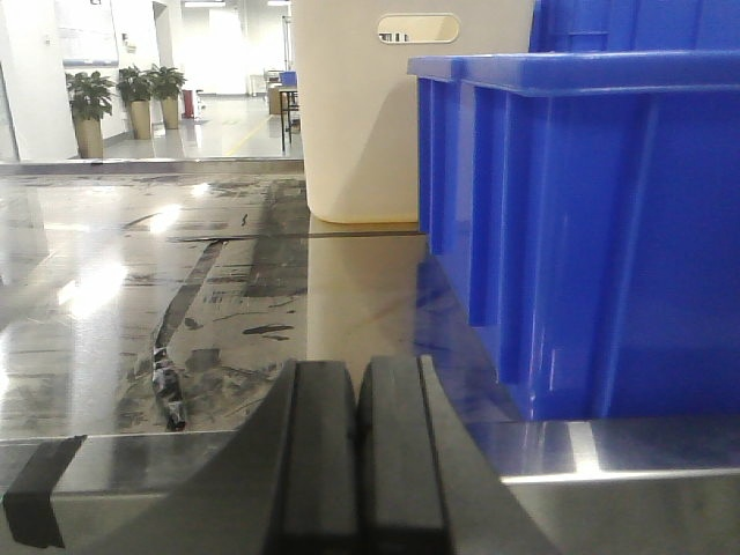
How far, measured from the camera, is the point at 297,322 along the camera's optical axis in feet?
1.278

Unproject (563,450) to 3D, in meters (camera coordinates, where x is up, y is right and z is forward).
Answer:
(-0.080, 0.084, 0.232)

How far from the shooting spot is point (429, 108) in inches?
17.54

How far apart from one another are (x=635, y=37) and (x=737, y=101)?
1.426 ft

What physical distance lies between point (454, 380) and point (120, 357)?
19.8 cm

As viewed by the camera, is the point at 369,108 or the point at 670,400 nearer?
the point at 670,400

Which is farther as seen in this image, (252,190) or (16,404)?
(252,190)

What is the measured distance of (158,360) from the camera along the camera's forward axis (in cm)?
34.2

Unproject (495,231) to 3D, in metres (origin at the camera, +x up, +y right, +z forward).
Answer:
(0.010, 0.072, 0.294)

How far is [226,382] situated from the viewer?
316mm

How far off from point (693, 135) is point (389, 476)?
203mm

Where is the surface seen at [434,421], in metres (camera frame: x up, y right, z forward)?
(-0.026, 0.012, 0.086)

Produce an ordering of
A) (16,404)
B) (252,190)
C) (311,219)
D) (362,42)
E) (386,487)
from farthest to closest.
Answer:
(252,190)
(311,219)
(362,42)
(16,404)
(386,487)

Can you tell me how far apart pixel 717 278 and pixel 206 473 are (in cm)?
23.7

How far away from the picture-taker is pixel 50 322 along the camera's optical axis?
395mm

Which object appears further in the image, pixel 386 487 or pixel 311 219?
pixel 311 219

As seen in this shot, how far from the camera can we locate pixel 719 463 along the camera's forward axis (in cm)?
22.1

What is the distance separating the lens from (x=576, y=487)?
21.7cm

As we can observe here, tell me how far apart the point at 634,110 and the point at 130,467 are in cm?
24.0

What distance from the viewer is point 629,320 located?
0.797ft

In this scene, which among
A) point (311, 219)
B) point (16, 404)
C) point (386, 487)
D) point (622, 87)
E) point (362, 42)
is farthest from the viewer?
point (311, 219)

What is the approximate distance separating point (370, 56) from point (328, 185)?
0.427ft

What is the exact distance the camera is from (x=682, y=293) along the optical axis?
0.786 ft
